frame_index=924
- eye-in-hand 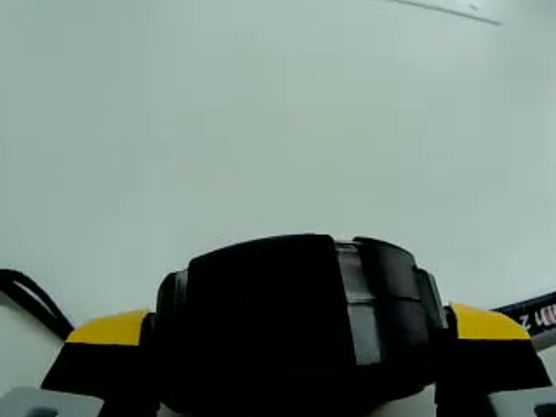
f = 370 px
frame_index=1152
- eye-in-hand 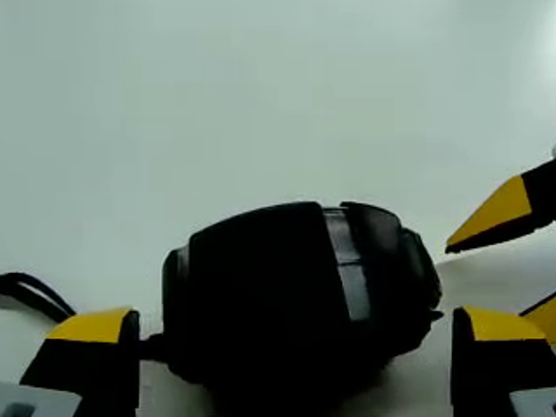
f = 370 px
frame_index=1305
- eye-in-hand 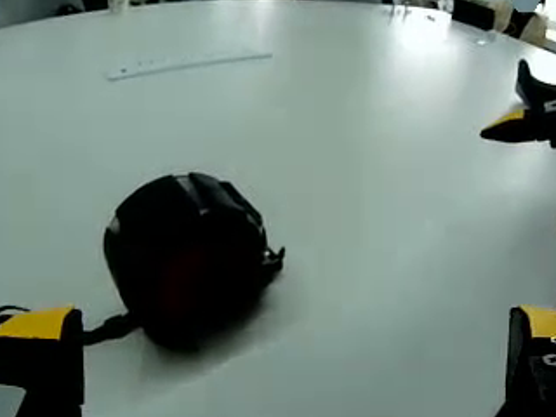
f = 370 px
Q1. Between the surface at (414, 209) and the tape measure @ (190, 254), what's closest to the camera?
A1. tape measure @ (190, 254)

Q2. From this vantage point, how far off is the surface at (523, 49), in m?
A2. 1.198

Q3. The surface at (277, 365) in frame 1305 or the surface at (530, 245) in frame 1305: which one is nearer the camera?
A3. surface at (277, 365) in frame 1305

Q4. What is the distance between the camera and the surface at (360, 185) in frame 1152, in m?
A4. 0.207

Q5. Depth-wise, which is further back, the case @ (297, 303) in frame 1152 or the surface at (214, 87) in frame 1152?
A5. surface at (214, 87) in frame 1152

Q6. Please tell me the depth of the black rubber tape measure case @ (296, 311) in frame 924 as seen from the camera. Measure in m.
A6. 0.077

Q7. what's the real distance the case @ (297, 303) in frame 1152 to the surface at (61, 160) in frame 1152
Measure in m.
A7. 0.185

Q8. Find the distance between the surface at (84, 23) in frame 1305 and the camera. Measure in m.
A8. 0.757

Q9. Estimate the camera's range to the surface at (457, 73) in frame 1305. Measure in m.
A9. 0.695

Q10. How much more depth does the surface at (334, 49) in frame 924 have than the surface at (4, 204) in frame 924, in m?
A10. 0.121

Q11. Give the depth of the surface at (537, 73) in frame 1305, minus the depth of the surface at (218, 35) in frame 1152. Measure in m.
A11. 0.588

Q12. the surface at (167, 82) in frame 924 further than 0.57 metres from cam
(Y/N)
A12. N

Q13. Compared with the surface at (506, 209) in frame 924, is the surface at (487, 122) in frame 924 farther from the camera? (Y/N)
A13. Y

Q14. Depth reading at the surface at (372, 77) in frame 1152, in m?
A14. 0.260

